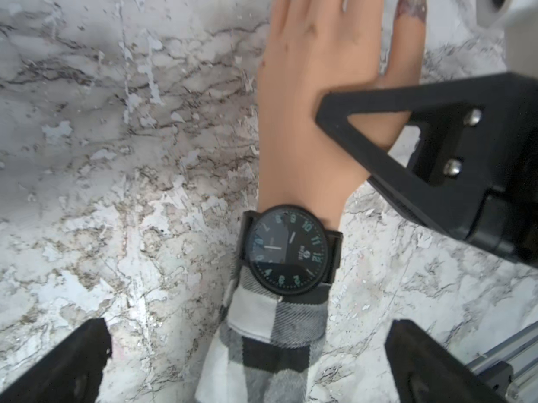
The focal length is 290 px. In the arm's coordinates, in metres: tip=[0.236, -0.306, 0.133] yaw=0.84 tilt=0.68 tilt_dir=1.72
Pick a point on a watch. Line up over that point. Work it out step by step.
Watch: pixel (289, 250)
Where the gripper would land: (166, 249)
Gap right in the picture ~ 0.040 m
Gap up in the picture ~ 0.013 m
Picture right, in the arm's axes = (cos(yaw), sin(yaw)) = (cos(0.84), sin(0.84)) = (0.667, 0.745)
Picture up, in the arm's axes = (-sin(yaw), cos(yaw)) = (-0.745, 0.667)
Move = gap right * picture right + gap up * picture up = 0.040 * (0.667, 0.745) + 0.013 * (-0.745, 0.667) = (0.017, 0.038) m
New position = tip + move = (0.236, -0.306) + (0.017, 0.038) = (0.253, -0.268) m
Distance to move = sqrt(0.017**2 + 0.038**2) = 0.042 m
Lined up already (within 0.02 m)? 0.042 >= 0.02, so no
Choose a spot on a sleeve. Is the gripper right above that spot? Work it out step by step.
Sleeve: pixel (269, 338)
Where the gripper would land: (166, 249)
Gap right in the picture ~ 0.033 m
Gap up in the picture ~ -0.027 m
Picture right, in the arm's axes = (cos(yaw), sin(yaw)) = (cos(0.84), sin(0.84)) = (0.667, 0.745)
Picture up, in the arm's axes = (-sin(yaw), cos(yaw)) = (-0.745, 0.667)
Move = gap right * picture right + gap up * picture up = 0.033 * (0.667, 0.745) + (-0.027) * (-0.745, 0.667) = (0.042, 0.007) m
New position = tip + move = (0.236, -0.306) + (0.042, 0.007) = (0.278, -0.299) m
Distance to move = sqrt(0.042**2 + 0.007**2) = 0.043 m
Lined up (within 0.02 m)? 0.043 >= 0.02, so no
